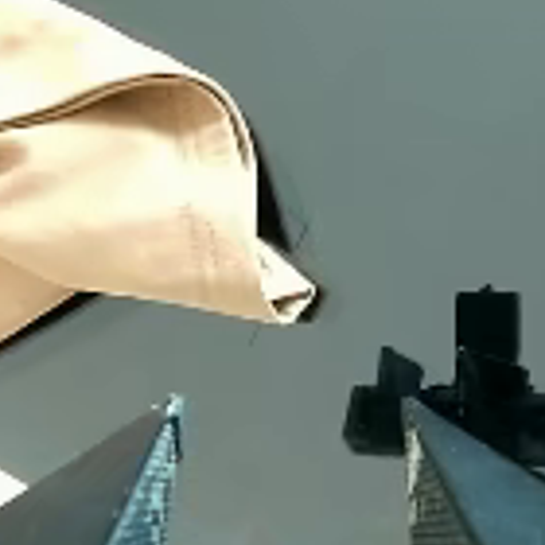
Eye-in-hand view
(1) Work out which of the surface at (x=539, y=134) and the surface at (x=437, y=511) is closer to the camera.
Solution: the surface at (x=437, y=511)
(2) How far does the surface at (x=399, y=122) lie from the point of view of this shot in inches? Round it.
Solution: ~13 inches
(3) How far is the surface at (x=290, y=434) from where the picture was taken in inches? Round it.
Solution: ~13 inches
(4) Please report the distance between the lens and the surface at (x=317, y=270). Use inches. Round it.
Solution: ~13 inches
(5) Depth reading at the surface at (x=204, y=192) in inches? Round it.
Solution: ~13 inches
